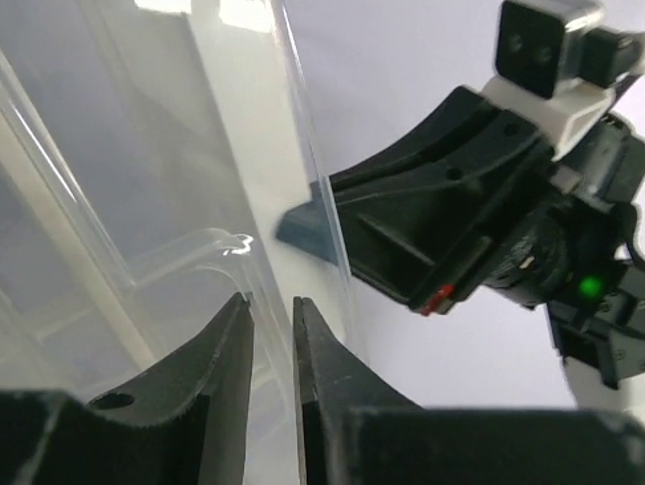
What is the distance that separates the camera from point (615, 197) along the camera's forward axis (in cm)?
31.4

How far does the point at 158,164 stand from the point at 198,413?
14.3 cm

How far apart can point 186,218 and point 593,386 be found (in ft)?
0.95

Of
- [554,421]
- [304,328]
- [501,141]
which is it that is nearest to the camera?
[554,421]

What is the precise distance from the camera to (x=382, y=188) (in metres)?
0.22

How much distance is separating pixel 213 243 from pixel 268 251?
0.02 metres

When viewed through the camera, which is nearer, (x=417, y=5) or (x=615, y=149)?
(x=615, y=149)

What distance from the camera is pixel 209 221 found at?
0.20m

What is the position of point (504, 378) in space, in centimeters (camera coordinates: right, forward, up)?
(21.9, 63.3, -16.3)

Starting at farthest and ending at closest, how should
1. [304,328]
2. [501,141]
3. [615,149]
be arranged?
[615,149] → [501,141] → [304,328]

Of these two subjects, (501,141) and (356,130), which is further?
(356,130)

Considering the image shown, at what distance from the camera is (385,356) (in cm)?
59.3

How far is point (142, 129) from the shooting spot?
0.18 metres

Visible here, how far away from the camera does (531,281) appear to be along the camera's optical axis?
0.30 m

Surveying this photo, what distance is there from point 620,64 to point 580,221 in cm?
9.7

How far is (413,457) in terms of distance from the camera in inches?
1.25

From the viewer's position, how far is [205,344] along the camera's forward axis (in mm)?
101

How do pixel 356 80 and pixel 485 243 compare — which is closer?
pixel 485 243

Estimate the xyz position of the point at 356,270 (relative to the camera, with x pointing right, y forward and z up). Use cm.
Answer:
(1.5, 23.5, -1.2)

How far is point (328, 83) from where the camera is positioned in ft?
1.60

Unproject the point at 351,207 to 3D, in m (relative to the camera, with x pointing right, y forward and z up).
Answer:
(0.012, 0.223, 0.015)

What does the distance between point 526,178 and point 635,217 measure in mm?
116

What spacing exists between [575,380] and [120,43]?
34.5 centimetres
